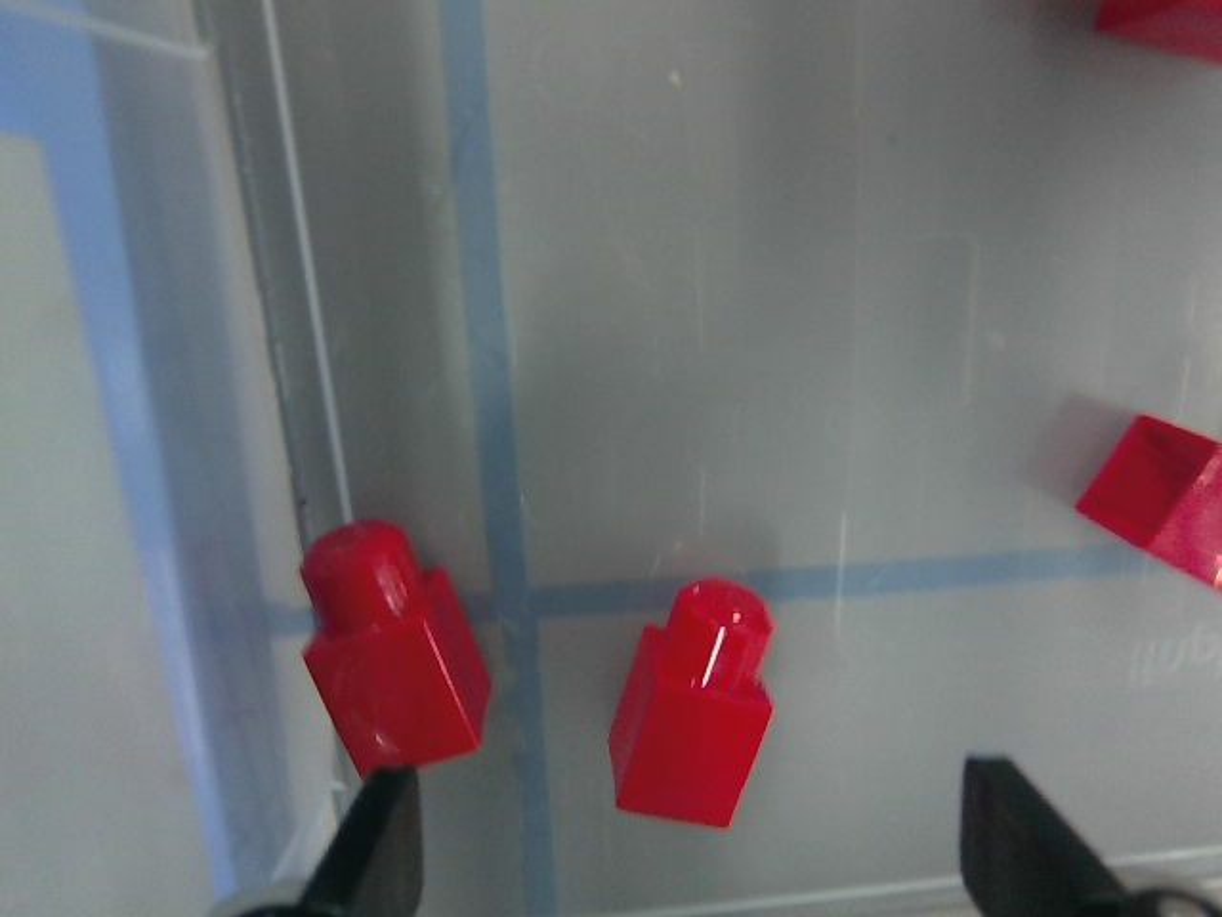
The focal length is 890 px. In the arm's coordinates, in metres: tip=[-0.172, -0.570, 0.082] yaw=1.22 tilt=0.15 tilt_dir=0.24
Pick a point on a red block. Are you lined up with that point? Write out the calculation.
Red block: at (694, 715)
Going straight down, the gripper lands at: (636, 596)
Offset right in the picture: about 0.010 m
Offset up in the picture: about -0.016 m
Picture right, in the arm's axes = (cos(yaw), sin(yaw)) = (cos(1.22), sin(1.22)) = (0.344, 0.939)
Picture up, in the arm's axes = (-sin(yaw), cos(yaw)) = (-0.939, 0.344)
Move = offset right * picture right + offset up * picture up = 0.010 * (0.344, 0.939) + (-0.016) * (-0.939, 0.344) = (0.018, 0.004) m
New position = tip + move = (-0.172, -0.570) + (0.018, 0.004) = (-0.154, -0.566) m
Distance to move = sqrt(0.018^2 + 0.004^2) = 0.018 m
Lined up (within 0.02 m)? 0.018 < 0.02, so yes
